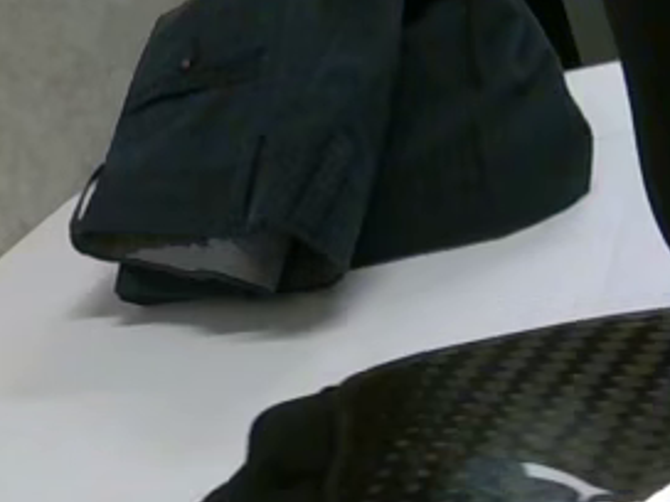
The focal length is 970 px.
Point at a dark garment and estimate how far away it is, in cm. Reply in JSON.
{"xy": [338, 114], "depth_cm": 50.0}
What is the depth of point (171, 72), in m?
0.601
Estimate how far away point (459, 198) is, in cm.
51.2
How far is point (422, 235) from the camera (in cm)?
52.2
